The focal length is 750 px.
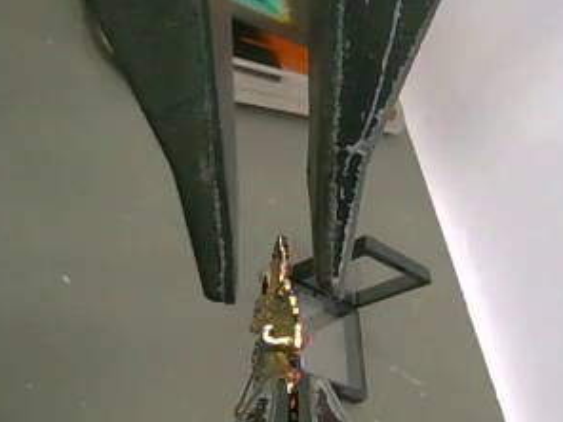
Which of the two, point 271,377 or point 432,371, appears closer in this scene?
point 271,377

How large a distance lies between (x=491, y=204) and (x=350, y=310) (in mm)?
250

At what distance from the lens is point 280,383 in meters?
0.136

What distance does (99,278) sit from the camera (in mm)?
389

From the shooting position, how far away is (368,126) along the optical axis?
0.133m

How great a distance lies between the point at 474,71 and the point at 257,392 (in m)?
0.659

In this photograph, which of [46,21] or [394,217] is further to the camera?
[394,217]

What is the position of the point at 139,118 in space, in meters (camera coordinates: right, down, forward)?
(-0.086, -0.055, 0.465)

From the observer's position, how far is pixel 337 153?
0.441 feet

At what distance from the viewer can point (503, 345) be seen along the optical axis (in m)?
0.682

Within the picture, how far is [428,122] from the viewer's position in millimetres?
764

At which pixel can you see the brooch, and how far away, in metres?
[278,318], 0.141 metres

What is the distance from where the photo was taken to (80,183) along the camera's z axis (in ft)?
1.339

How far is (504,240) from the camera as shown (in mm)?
696

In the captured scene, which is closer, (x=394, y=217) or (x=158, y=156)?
(x=158, y=156)

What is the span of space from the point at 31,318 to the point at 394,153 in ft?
1.415

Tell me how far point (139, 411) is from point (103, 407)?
21mm

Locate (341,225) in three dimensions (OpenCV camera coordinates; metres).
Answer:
(0.011, 0.003, 0.140)
